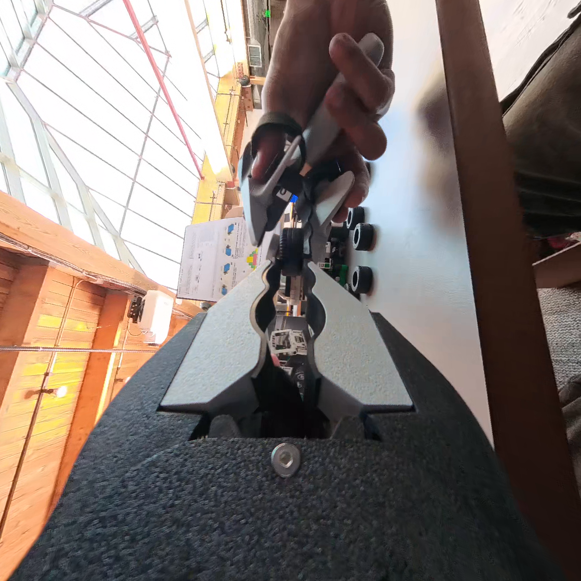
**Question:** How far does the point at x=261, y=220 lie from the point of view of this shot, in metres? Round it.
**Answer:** approx. 0.16 metres

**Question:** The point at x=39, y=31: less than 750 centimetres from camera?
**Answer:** yes

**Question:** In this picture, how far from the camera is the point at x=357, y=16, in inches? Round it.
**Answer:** approx. 6 inches

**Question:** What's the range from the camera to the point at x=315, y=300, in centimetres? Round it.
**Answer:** approx. 10 centimetres

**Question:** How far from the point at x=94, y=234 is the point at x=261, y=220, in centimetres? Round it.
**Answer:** approx. 592 centimetres

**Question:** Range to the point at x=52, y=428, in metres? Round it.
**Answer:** approx. 2.89 metres

